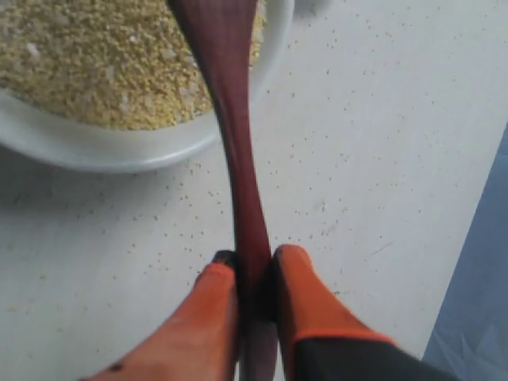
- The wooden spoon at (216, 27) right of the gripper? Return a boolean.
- False
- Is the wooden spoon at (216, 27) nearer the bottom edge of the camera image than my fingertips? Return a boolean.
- False
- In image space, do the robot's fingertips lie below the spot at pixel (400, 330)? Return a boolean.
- False
